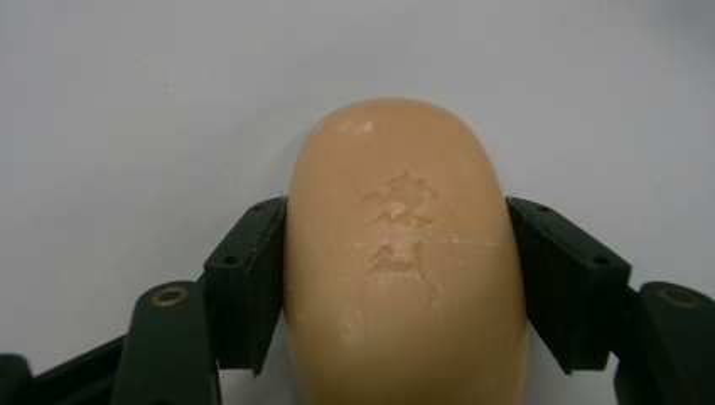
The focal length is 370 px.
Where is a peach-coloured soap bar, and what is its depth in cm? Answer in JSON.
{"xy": [405, 313], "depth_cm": 7.0}
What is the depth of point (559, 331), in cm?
7.4
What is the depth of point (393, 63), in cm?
13.6
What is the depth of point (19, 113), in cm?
13.0
